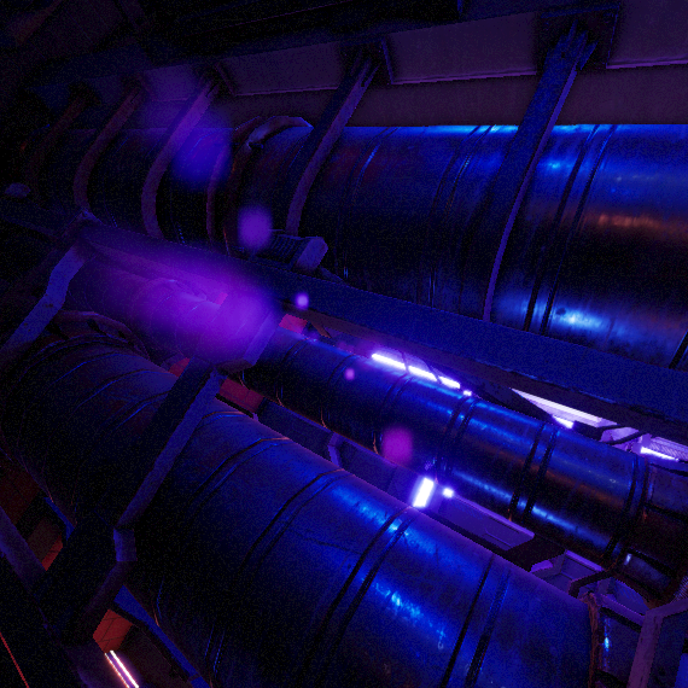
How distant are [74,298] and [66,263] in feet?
7.46

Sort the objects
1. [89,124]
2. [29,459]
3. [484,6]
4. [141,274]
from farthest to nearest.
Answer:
1. [89,124]
2. [141,274]
3. [29,459]
4. [484,6]

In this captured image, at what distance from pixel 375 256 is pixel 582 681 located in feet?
7.82

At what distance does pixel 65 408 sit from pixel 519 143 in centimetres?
359

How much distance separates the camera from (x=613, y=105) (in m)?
2.78

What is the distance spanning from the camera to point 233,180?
3.39 metres

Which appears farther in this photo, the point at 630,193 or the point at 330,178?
the point at 330,178

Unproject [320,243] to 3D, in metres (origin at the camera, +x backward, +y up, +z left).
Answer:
(-2.49, 0.65, 0.16)

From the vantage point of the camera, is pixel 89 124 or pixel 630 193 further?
pixel 89 124

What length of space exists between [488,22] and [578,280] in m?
1.88

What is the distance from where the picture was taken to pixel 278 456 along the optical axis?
2421mm

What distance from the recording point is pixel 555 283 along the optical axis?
221cm

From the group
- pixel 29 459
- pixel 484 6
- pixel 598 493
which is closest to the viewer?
pixel 598 493

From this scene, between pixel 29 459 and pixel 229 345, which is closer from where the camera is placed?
pixel 229 345

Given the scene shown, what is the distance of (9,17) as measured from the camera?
5.69 meters

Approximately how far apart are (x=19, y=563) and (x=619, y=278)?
3.62m

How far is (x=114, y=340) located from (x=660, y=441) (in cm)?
870

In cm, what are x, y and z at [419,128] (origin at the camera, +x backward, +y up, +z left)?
(-295, 164, -56)

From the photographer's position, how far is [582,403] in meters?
1.56

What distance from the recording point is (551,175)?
7.32ft

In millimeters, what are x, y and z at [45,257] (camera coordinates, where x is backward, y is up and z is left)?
(-3584, 829, 2869)

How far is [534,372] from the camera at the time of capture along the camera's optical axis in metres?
1.58

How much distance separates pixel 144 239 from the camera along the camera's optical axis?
10.1 feet
